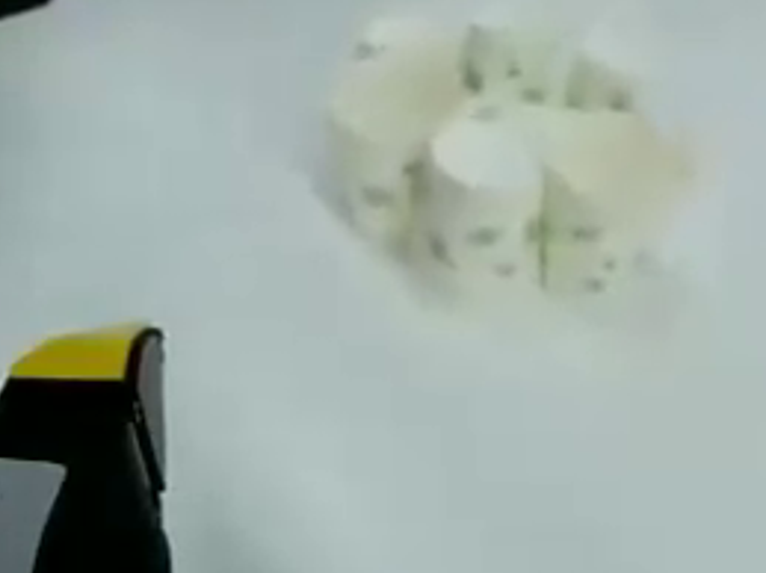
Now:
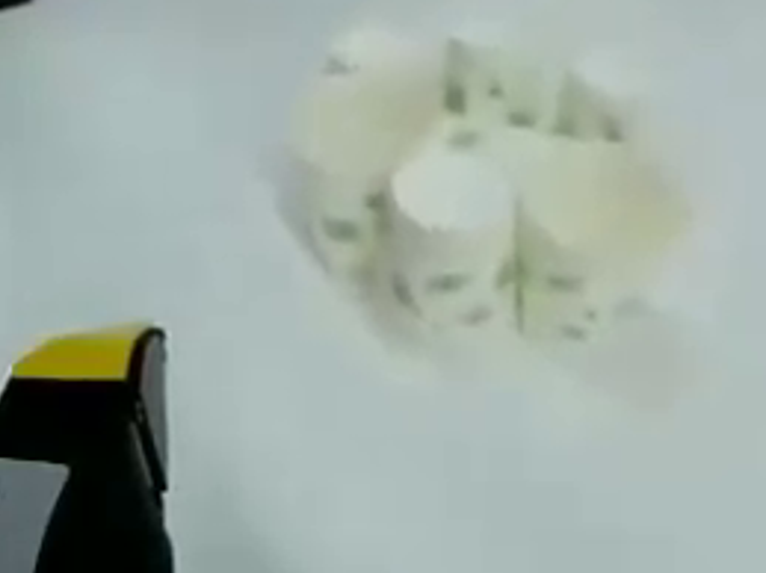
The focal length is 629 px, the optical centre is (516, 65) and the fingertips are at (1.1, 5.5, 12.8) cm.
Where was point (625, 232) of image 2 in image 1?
[635, 188]
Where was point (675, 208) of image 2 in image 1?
[681, 169]
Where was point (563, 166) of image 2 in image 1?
[576, 136]
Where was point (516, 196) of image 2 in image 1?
[539, 160]
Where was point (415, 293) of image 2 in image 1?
[452, 248]
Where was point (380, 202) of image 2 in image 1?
[417, 168]
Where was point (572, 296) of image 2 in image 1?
[593, 247]
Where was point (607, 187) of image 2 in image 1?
[617, 153]
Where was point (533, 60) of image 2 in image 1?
[548, 39]
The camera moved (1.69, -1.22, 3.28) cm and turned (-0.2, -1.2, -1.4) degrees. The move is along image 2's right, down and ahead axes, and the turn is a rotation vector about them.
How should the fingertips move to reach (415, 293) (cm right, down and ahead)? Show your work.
Match in image 1: (452, 248)
Lens distortion: too large to triangulate
Depth ≈ 25.2 cm
Right of the camera ≈ -4.3 cm
Down from the camera ≈ 9.7 cm
Offset = (right, down, depth) − fingertips = (-4.3, 9.7, 25.2) − (1.1, 5.5, 12.8) = (-5.4, 4.2, 12.4) cm
Between the fingers? no
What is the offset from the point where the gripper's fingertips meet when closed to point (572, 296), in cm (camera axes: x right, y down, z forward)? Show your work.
Match in image 1: (593, 247)
Lens distortion: too large to triangulate
Depth ≈ 25.8 cm
Right of the camera ≈ 2.4 cm
Down from the camera ≈ 10.0 cm
Offset = (right, down, depth) − fingertips = (2.4, 10.0, 25.8) − (1.1, 5.5, 12.8) = (1.3, 4.5, 13.0) cm
Between the fingers? no
